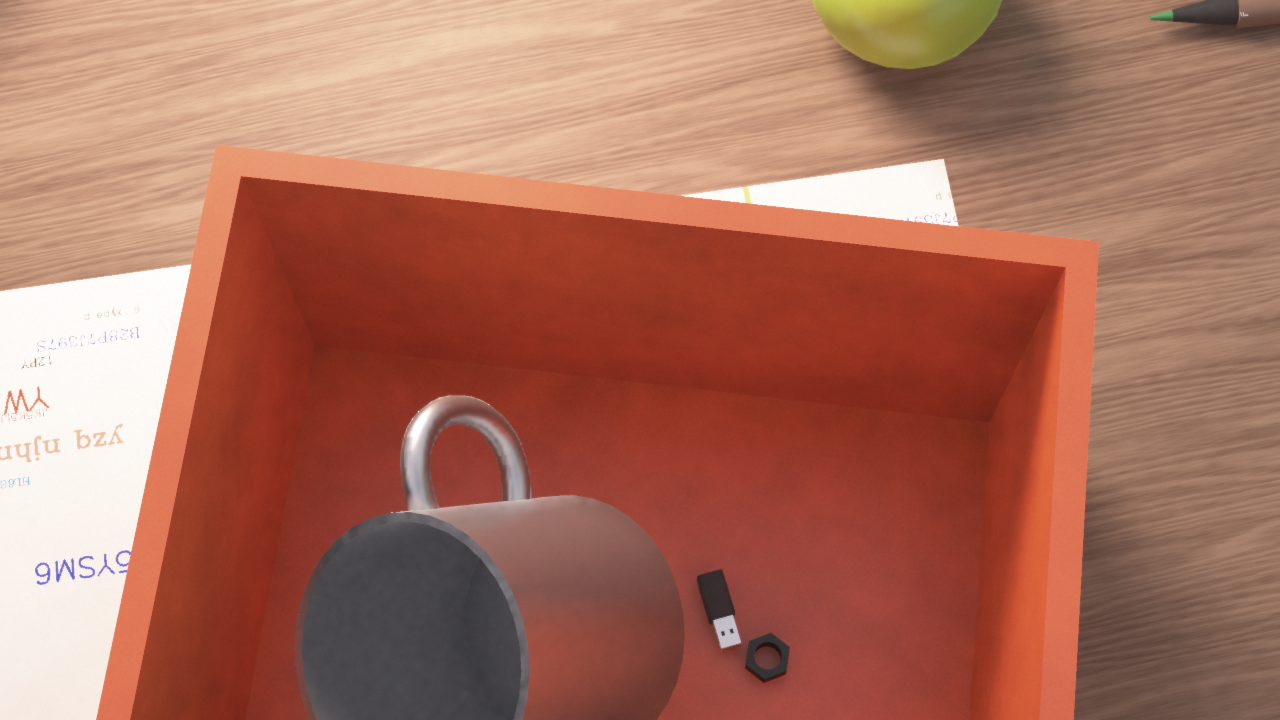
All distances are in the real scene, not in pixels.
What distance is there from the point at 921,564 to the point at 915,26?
21.8 cm

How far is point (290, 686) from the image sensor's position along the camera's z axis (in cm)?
82.3

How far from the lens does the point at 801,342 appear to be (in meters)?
0.799

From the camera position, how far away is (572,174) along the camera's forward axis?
901 mm

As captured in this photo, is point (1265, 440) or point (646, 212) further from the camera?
point (1265, 440)

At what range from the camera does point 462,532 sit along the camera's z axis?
2.118ft

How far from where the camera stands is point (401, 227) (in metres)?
0.740

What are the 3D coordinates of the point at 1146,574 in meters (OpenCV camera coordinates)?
(0.202, 0.086, 0.841)

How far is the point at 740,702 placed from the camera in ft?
2.692

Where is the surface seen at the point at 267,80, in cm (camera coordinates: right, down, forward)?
(-16.2, -12.2, 91.6)

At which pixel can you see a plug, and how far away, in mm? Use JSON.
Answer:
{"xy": [719, 608], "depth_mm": 821}

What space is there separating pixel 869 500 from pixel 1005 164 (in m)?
0.163

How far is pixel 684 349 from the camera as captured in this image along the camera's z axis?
0.822 meters

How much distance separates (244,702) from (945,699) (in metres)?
0.272

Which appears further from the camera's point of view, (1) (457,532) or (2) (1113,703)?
(2) (1113,703)

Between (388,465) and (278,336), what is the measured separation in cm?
8.2

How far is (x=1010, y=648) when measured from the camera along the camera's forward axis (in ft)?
2.392
